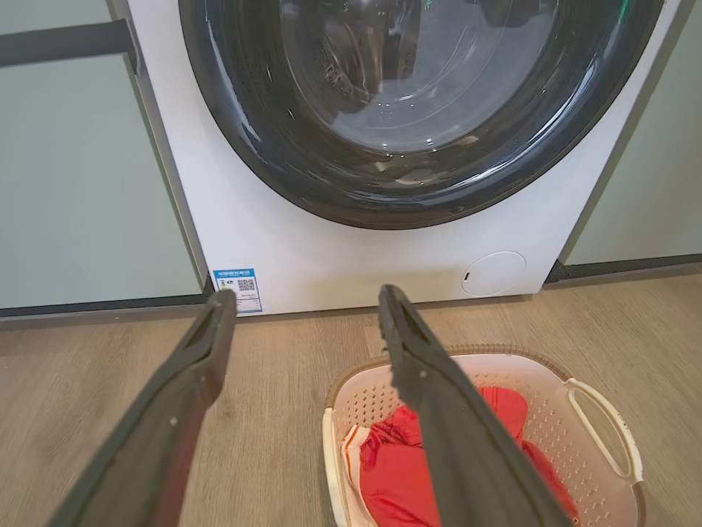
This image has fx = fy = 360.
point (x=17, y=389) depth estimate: 56.0cm
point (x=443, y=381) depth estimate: 7.4cm
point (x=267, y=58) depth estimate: 36.8cm
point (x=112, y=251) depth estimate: 52.1cm
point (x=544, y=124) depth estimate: 43.6cm
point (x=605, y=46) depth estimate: 38.3cm
